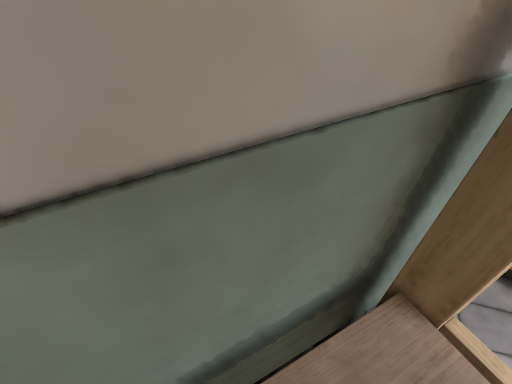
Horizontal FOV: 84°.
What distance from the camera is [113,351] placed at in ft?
0.703

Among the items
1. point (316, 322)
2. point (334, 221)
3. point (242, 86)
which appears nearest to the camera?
point (242, 86)

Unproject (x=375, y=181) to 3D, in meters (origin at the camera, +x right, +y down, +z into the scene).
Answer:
(0.109, -0.010, 0.259)

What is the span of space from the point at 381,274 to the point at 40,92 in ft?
1.673

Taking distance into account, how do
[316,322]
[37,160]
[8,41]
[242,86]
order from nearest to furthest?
1. [8,41]
2. [37,160]
3. [242,86]
4. [316,322]

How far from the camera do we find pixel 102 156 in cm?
12.6

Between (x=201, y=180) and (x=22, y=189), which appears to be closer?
(x=22, y=189)

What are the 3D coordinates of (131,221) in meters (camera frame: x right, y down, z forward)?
(-0.065, 0.015, 0.148)

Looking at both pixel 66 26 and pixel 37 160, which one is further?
pixel 37 160

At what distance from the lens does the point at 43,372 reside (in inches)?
7.39

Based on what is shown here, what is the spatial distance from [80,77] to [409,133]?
23.4 centimetres

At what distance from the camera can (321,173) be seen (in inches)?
8.20

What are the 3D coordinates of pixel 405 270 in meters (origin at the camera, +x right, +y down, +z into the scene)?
(0.189, 0.099, 0.359)

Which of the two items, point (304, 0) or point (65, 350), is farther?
point (65, 350)

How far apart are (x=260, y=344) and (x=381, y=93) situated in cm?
34.2

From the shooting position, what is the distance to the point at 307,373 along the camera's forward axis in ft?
0.993

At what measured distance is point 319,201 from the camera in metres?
0.231

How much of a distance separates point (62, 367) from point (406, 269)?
36.1 centimetres

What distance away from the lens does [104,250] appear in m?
0.151

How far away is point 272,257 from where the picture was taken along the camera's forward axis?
25.0cm

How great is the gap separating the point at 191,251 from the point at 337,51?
0.488ft

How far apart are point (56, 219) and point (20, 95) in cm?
5.4

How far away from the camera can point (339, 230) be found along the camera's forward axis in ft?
0.938
